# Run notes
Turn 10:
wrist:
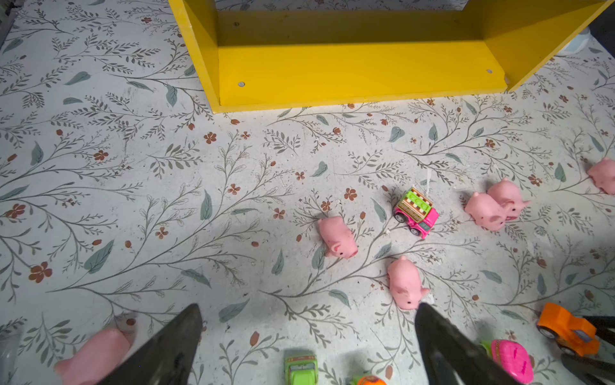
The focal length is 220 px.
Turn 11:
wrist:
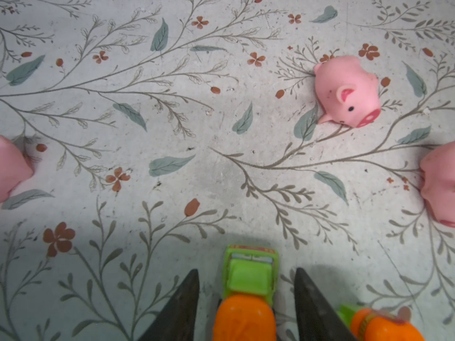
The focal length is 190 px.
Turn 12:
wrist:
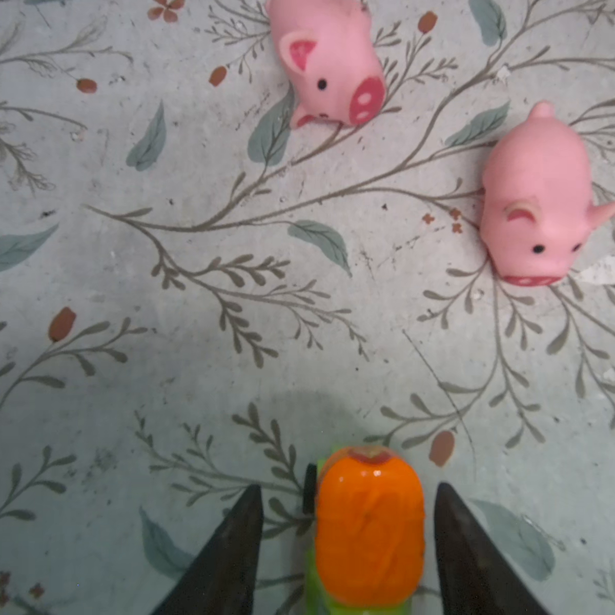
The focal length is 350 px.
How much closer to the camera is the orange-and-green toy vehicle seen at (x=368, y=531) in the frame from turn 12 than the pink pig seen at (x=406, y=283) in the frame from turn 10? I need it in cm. 14.0 centimetres
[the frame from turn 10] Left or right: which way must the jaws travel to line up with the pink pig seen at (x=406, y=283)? Right
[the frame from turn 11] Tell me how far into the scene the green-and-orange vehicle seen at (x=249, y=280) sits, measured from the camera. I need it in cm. 8.5 centimetres
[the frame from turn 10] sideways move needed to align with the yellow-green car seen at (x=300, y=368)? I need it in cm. 0.5 centimetres left
